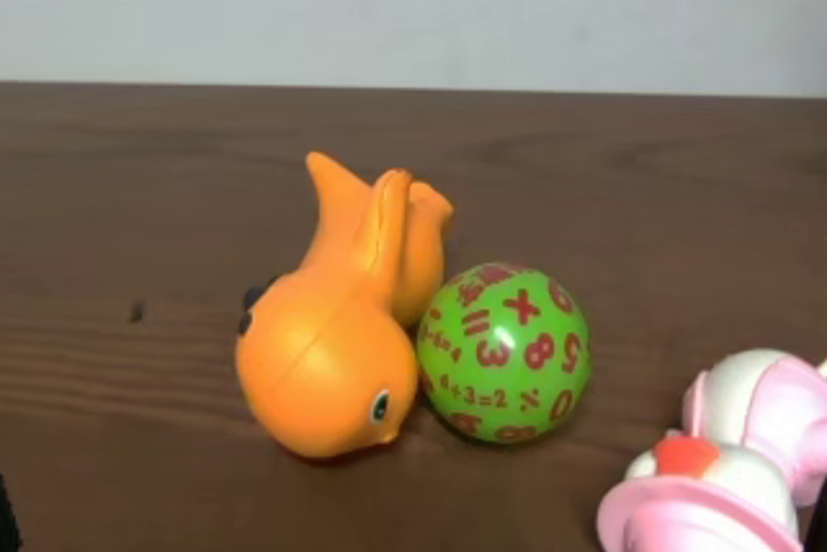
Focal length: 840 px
(1) Jaw opening for the green ball? Report lengths in cm. Reply in plain English.
Solution: To fit around the green ball, the fingers should spread 6.2 centimeters.
(2) Which one is deeper in the image, the pink-and-white toy seen at (694, 519) or the green ball? Reply in plain English.
Solution: Of the green ball and the pink-and-white toy seen at (694, 519), the camera is farther from the green ball.
